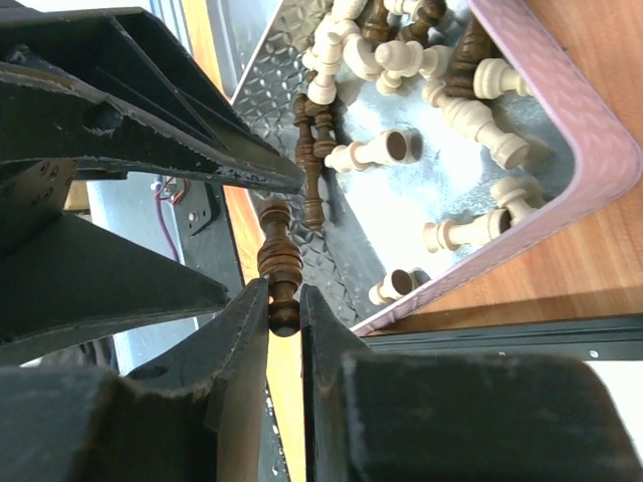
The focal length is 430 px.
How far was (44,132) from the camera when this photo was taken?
8.7 centimetres

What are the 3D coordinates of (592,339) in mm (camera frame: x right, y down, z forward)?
(96, 35, 157)

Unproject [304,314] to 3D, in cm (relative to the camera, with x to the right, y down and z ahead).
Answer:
(-0.4, 1.8, 10.8)

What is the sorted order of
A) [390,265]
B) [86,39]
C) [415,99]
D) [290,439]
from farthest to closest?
[290,439] → [390,265] → [415,99] → [86,39]

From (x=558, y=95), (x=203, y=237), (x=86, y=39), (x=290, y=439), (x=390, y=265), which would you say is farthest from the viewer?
(x=203, y=237)

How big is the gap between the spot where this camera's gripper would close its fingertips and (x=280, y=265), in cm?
0.9

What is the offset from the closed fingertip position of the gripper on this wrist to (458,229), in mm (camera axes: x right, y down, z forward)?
(75, -22, 51)

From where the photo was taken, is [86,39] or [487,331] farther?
[487,331]

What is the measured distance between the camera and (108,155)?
0.342ft

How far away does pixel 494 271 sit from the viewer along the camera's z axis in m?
0.207

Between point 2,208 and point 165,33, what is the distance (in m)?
0.077

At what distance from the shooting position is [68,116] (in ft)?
0.294

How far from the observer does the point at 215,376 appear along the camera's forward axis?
0.228 feet

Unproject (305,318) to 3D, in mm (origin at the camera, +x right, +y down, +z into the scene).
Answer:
(-4, 19, 105)

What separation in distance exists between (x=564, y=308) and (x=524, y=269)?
2.2 centimetres

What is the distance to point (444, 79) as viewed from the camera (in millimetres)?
205

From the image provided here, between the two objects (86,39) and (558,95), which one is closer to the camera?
(86,39)

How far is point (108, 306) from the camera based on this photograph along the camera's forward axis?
15.6cm

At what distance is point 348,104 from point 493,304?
143mm

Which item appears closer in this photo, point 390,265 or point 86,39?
point 86,39

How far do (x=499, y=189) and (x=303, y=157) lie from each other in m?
0.132

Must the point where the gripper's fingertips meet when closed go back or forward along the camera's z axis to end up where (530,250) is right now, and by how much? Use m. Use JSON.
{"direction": "forward", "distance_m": 0.044}

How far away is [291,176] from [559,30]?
12.4cm

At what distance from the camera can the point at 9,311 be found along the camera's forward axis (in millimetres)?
135

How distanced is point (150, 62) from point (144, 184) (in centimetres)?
50.8

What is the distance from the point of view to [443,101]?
201 mm

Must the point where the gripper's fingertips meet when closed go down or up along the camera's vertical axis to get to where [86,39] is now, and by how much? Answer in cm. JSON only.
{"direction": "up", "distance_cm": 7.2}
